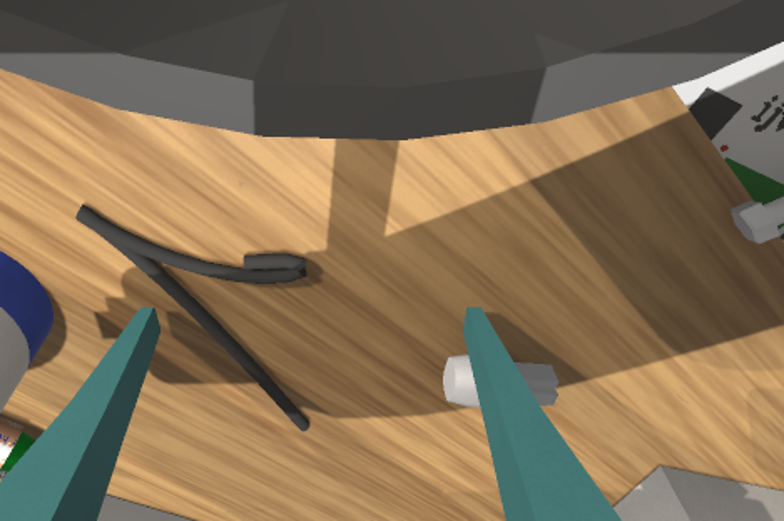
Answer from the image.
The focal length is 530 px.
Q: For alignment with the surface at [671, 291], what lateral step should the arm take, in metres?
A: 0.106m to the right, roughly.
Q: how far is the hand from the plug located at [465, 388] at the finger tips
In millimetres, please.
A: I estimate 52mm.
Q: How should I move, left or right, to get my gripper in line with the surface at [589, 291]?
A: right
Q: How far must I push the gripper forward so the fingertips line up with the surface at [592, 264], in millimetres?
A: Roughly 6mm.
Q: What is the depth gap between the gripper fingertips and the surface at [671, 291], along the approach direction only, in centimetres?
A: Approximately 0.6cm.
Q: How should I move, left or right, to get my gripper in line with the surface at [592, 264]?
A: Right, as far as I can tell.
